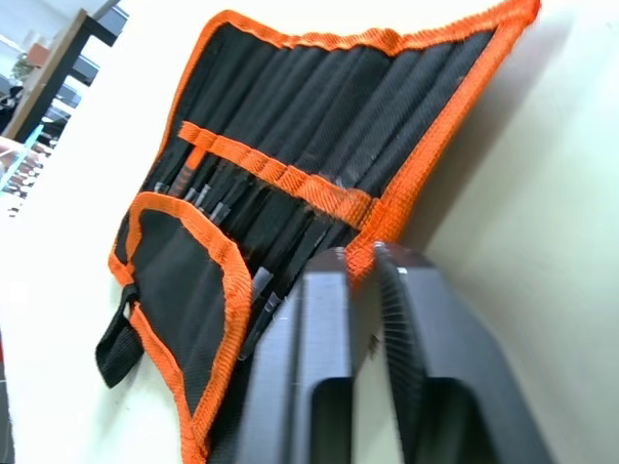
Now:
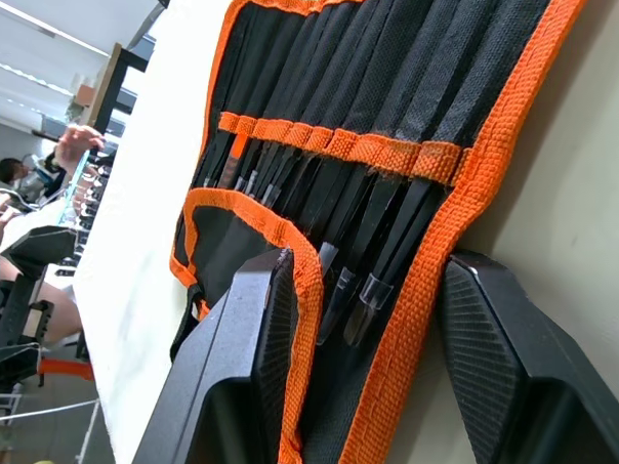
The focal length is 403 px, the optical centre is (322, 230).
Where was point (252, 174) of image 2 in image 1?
[205, 188]
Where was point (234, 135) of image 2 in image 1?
[192, 146]
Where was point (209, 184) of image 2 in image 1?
[161, 189]
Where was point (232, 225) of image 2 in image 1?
[177, 234]
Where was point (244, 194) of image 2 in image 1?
[194, 206]
